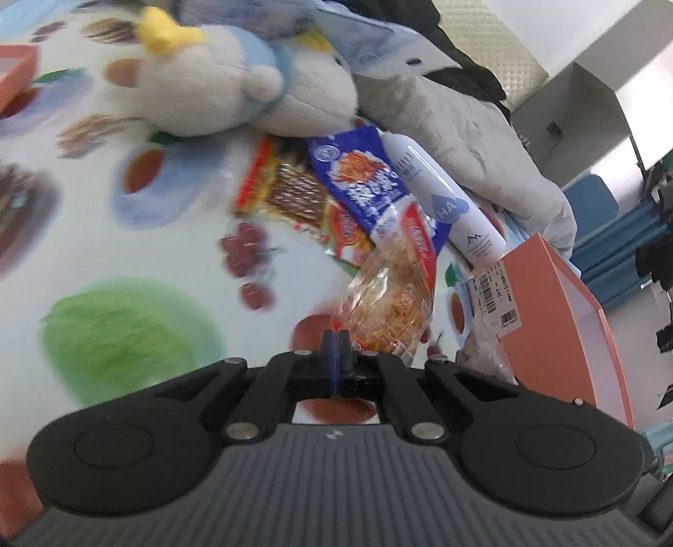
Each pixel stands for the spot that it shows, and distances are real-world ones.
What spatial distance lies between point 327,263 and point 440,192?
0.636 ft

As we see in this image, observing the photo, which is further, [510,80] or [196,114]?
[510,80]

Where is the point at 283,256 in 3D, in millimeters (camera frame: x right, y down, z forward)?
(-40, -6, 238)

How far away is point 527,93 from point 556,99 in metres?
0.253

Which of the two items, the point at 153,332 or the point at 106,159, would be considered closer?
the point at 153,332

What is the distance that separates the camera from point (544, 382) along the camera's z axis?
0.238 meters

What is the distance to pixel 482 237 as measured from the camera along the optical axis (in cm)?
37.3

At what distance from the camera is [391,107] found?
43.9 cm

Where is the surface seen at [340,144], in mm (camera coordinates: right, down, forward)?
(4, -129, 325)

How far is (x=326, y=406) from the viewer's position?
19.1cm

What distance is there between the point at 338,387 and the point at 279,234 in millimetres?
166

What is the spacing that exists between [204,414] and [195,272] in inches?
5.55

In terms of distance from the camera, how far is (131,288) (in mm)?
156

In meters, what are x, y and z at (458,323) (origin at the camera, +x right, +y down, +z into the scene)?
(0.137, 0.066, 0.329)

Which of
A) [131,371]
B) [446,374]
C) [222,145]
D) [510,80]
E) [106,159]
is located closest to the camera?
[446,374]

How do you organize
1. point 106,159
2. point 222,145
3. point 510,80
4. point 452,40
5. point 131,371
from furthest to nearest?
point 510,80
point 452,40
point 222,145
point 106,159
point 131,371

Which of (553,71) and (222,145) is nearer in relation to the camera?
(222,145)

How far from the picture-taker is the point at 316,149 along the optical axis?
1.000 ft

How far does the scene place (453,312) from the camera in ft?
1.090

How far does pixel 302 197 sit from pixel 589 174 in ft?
6.751

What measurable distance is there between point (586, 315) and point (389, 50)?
22.09 inches

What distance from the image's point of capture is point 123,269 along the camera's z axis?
15.8 cm

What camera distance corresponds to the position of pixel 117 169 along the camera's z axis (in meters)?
0.184
